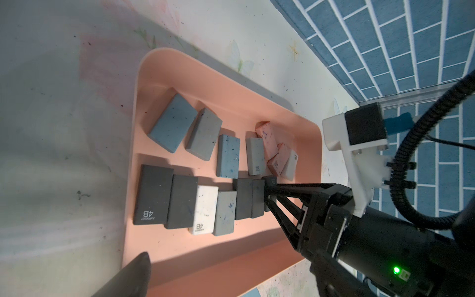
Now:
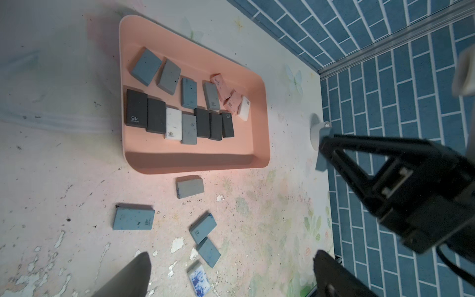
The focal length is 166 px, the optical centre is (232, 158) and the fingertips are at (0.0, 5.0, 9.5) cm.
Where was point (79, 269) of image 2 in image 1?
out of view
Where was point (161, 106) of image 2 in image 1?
[191, 185]
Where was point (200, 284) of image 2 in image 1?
out of view
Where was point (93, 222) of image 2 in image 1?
out of view
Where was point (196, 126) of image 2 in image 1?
[235, 207]
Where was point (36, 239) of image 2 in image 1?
out of view
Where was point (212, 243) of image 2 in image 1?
out of view
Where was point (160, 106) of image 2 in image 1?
[189, 186]
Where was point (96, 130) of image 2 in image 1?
[75, 243]
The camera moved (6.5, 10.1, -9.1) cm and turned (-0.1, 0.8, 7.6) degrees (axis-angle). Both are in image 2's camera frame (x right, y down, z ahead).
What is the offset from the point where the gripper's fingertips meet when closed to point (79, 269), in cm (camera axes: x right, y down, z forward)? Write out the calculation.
Match in image 1: out of view, so can't triangulate
Depth ≈ 18.4 cm
Right of the camera ≈ -16.9 cm
Down from the camera ≈ 11.4 cm
Offset = (right, down, depth) - fingertips = (-16.9, 11.4, 18.4) - (0.0, 5.0, 9.5) = (-16.9, 6.4, 8.9) cm
Between the fingers? no
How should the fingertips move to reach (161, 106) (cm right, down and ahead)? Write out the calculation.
Match in image 1: (191, 185)
Lens distortion: small
Corrected for the turn = (191, 185) rotated by (0.1, -0.8, -7.6) degrees = (192, 190)
Parallax in y = 190 - 106 = 84 px
Pixels from centre = 190 - 158 = 32 px
Depth = (focal length · move down - pixels from centre · move ahead) / parallax = (166 · 10.1 - 32 · (-9.1)) / 84 = (1676.6 - (-291.2)) / 84 = 1967.8 / 84 = 23.4 cm
Right of the camera ≈ -10.0 cm
Down from the camera ≈ -7.0 cm
Offset = (right, down, depth) - fingertips = (-10.0, -7.0, 23.4) - (0.0, 5.0, 9.5) = (-10.0, -12.0, 13.9) cm
Between the fingers? no
